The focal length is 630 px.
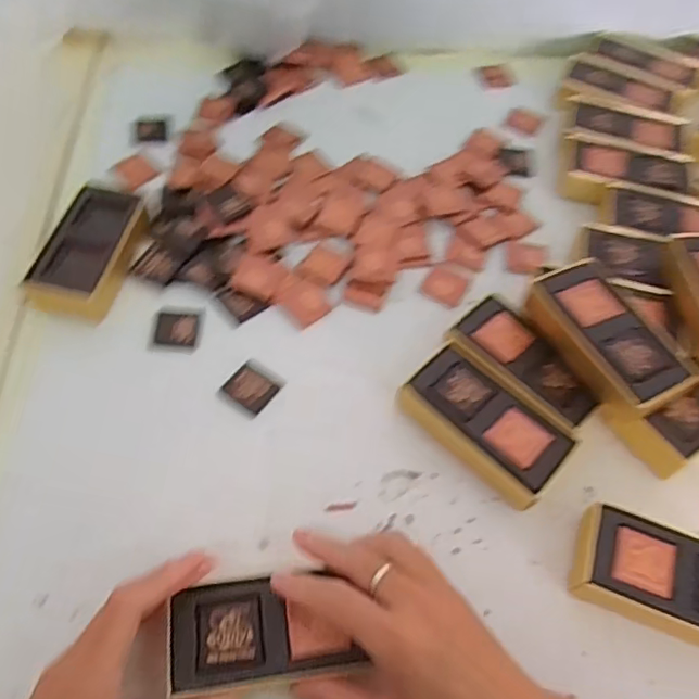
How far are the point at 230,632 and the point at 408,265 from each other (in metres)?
0.313

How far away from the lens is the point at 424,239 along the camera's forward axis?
547mm

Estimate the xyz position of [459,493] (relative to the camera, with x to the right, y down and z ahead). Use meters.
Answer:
(0.074, 0.097, 0.426)

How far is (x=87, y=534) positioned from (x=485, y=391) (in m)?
0.276

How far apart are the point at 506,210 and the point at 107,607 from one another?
1.486 ft

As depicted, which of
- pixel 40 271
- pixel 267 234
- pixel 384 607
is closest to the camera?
pixel 384 607

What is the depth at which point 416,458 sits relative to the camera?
44.0cm

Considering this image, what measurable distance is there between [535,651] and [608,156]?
43.1cm

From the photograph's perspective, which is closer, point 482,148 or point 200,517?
point 200,517

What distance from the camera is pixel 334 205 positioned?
55.3 centimetres

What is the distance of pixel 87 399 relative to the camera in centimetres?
44.6

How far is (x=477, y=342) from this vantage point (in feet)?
1.510

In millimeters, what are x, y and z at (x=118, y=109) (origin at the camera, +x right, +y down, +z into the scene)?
(-228, -238, 626)

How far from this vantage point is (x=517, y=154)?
0.620 meters

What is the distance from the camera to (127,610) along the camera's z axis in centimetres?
30.8

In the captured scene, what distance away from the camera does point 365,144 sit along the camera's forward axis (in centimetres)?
61.5

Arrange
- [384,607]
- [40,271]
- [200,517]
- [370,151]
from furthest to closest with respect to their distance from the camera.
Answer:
[370,151], [40,271], [200,517], [384,607]

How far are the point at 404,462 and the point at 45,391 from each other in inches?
10.12

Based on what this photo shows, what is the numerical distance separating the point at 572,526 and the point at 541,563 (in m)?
0.034

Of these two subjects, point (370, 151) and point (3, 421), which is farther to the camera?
point (370, 151)

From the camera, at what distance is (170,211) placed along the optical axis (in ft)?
1.779

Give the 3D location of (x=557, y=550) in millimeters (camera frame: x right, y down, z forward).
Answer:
(134, 130, 409)

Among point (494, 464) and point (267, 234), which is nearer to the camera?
point (494, 464)
